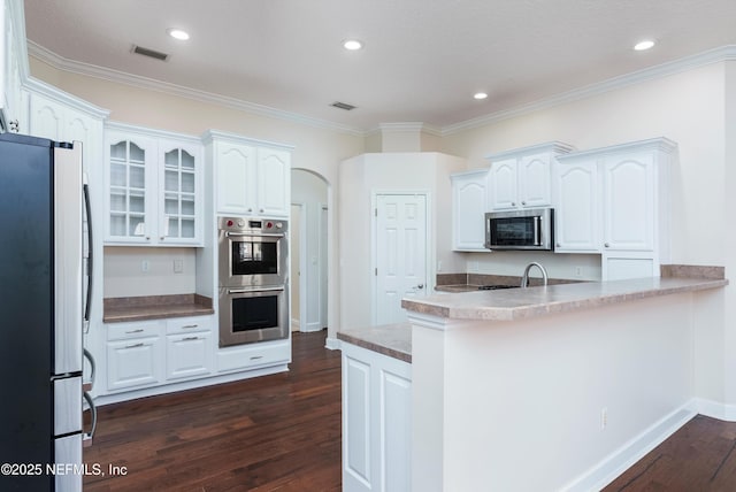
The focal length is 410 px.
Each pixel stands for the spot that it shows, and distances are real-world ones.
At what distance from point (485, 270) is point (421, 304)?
3799 millimetres

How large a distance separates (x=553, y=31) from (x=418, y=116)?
222 centimetres

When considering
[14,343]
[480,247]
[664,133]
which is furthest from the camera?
[480,247]

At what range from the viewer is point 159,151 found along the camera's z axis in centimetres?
398

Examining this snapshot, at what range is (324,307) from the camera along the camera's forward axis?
7066mm

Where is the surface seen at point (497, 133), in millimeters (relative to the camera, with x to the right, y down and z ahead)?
(1600, -1386, 5090)

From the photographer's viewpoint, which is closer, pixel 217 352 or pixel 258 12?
pixel 258 12

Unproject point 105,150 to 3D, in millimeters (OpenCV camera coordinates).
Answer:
(-2347, -858, 3676)

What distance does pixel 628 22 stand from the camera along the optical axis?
2.97 metres

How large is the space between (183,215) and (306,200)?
2.77 m

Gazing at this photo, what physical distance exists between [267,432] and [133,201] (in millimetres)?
2495

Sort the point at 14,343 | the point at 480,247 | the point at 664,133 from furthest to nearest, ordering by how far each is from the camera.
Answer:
the point at 480,247, the point at 664,133, the point at 14,343

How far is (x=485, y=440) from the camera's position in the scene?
5.81 ft

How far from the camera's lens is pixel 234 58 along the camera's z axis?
3.59m

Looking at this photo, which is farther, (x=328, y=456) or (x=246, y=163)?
(x=246, y=163)

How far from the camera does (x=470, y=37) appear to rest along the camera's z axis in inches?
127

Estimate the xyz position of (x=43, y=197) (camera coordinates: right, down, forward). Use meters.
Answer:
(-1.15, -0.17, 1.46)

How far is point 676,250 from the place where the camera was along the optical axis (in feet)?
11.5

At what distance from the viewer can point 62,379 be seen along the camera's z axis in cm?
150

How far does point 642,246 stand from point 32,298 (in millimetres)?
4023

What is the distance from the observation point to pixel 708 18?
9.58ft

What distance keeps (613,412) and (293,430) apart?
2152 millimetres

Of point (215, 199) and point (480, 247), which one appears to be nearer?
point (215, 199)
